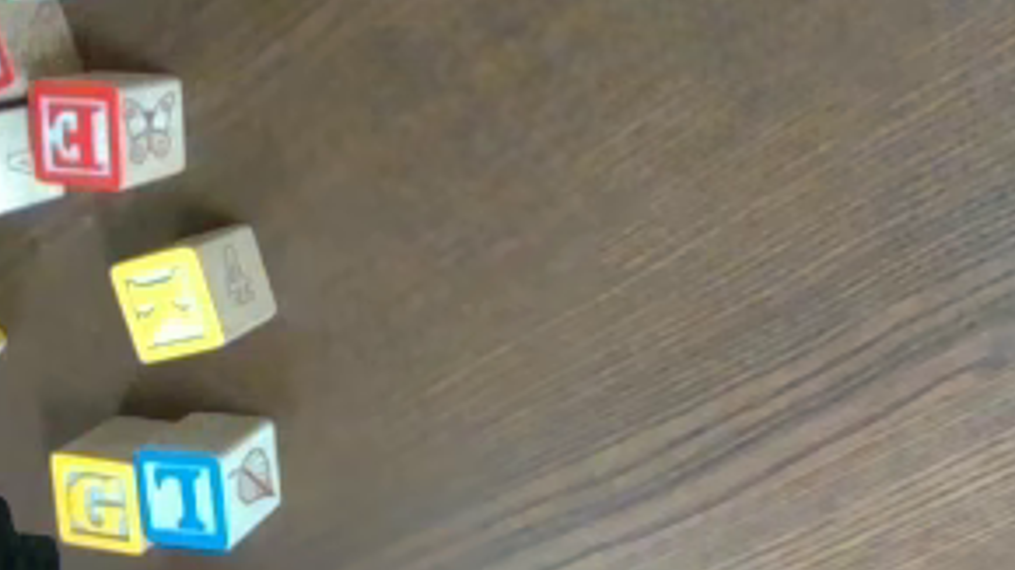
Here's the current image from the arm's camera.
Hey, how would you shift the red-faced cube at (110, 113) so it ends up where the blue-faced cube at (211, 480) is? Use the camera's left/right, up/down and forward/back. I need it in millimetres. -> 25mm to the right, 108mm down, 13mm forward
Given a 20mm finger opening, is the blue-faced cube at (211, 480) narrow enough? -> no
